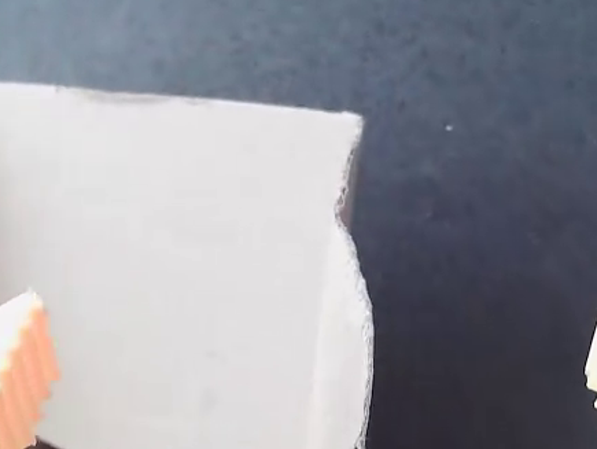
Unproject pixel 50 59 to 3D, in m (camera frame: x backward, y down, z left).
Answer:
(-0.393, -0.091, 0.139)

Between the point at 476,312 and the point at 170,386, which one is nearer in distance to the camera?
the point at 170,386

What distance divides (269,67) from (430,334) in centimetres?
14.0

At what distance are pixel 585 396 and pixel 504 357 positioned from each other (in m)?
0.037

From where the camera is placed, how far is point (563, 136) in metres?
0.287

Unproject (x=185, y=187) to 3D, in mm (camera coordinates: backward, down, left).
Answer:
(-215, -10, 32)

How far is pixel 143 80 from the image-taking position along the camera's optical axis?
1.200ft

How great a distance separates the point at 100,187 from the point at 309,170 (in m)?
0.070

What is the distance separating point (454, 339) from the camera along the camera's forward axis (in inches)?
11.45

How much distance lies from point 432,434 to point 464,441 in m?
0.013

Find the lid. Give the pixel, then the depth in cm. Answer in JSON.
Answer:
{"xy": [168, 308], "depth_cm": 22.1}

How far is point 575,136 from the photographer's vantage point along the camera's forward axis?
28.5cm

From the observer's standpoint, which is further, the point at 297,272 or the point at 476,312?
the point at 476,312

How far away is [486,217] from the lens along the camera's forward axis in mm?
294

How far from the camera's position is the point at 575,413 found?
0.877 feet

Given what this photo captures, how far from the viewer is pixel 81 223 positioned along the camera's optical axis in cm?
23.2

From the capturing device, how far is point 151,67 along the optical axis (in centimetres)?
36.5

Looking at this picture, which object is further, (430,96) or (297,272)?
(430,96)
